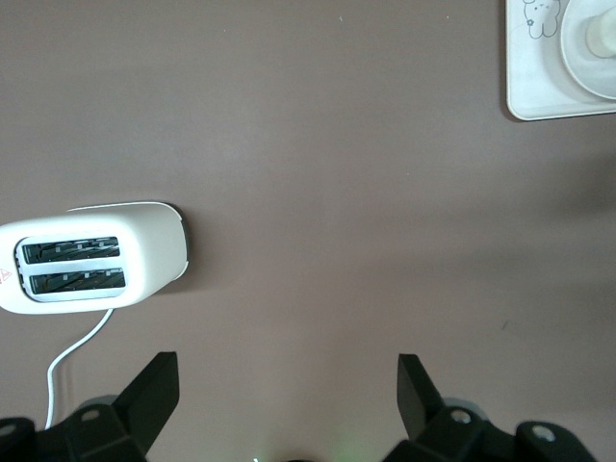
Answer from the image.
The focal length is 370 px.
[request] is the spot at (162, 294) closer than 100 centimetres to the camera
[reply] yes
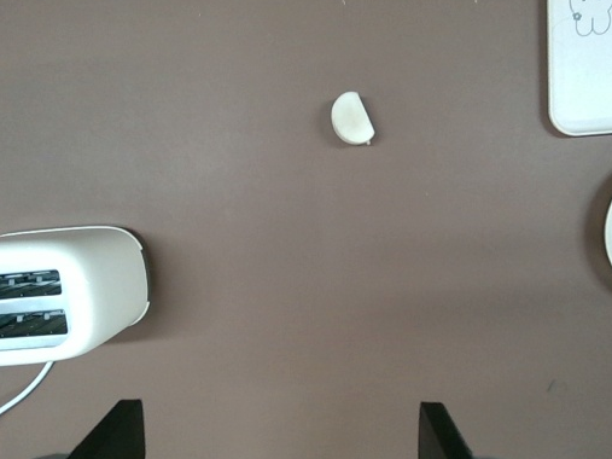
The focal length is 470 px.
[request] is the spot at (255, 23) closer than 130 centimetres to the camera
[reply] yes
